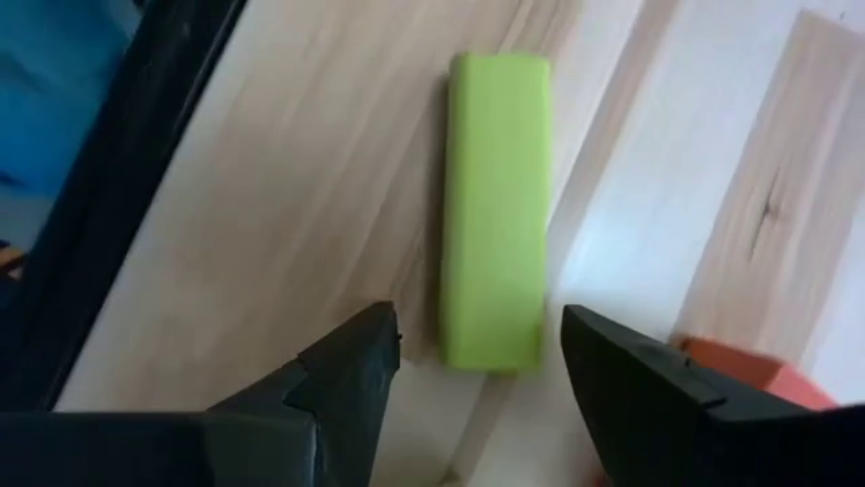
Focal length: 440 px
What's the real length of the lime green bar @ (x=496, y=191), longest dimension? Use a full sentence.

Tip to tip, the lime green bar @ (x=496, y=191) measures about 7.4 centimetres.

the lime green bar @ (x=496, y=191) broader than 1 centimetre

Yes

